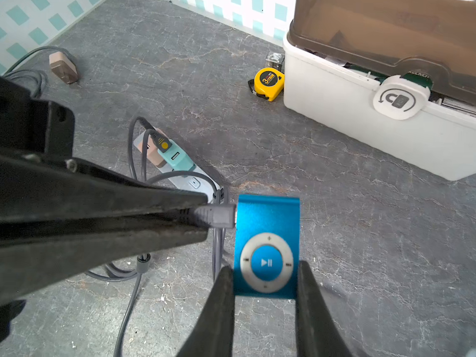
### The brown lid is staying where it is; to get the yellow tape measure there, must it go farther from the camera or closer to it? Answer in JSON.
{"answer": "closer"}

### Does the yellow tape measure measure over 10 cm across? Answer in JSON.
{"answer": false}

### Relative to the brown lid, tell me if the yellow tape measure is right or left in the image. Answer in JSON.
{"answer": "left"}

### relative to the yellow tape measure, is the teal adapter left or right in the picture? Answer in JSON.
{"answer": "left"}

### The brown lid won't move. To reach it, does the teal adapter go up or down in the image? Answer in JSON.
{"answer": "up"}

